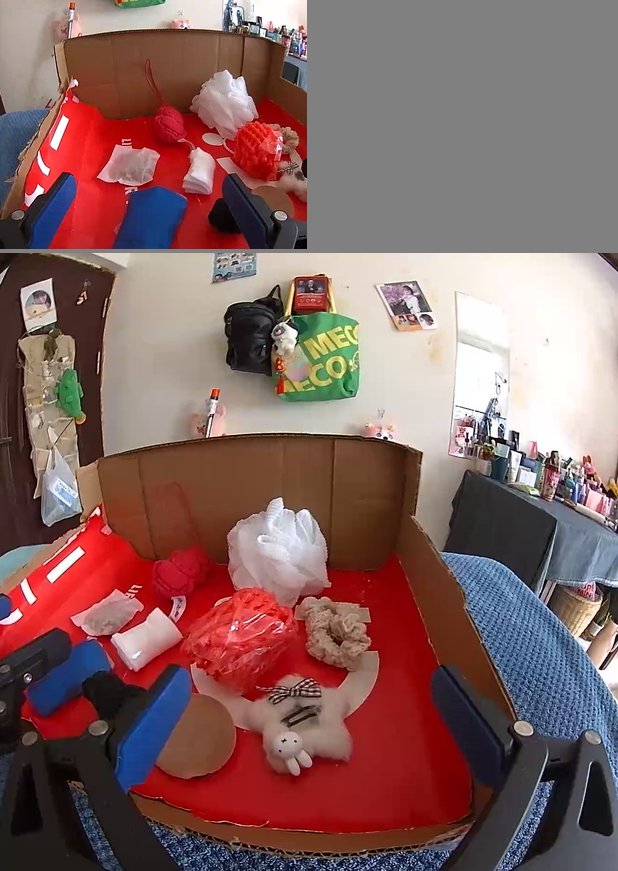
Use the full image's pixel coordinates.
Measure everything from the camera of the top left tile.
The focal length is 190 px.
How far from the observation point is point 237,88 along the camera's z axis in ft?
0.828

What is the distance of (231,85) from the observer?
25.2 centimetres

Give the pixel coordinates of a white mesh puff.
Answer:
[223, 104]

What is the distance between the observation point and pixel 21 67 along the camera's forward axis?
42.62 inches

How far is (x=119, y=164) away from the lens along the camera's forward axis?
0.665 ft

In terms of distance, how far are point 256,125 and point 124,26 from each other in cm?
114.1

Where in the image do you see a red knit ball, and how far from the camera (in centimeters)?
(169, 126), 23.1 centimeters

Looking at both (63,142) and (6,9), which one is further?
(6,9)

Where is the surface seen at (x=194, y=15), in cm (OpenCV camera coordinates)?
(28.4, -74.2, 113.2)

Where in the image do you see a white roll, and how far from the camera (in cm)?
[198, 175], 16.5 cm

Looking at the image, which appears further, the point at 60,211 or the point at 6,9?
the point at 6,9

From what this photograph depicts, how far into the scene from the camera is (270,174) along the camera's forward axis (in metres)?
0.165

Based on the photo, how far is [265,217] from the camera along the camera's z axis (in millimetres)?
66

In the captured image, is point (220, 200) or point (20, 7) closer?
point (220, 200)

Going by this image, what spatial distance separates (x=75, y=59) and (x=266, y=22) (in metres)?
1.624

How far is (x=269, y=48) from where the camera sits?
27.5 centimetres

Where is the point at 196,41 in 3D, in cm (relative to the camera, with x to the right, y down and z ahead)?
(6.5, -12.2, 25.9)

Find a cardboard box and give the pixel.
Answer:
[167, 70]

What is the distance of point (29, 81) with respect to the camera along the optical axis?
3.778 ft

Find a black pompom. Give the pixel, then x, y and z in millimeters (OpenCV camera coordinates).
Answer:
(220, 217), at (51, 70, 124)

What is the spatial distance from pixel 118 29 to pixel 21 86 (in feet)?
2.708

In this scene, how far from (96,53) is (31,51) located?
1176 mm

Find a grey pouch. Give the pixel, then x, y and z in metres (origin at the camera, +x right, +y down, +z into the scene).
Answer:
(130, 167), at (-0.025, 0.046, 0.197)
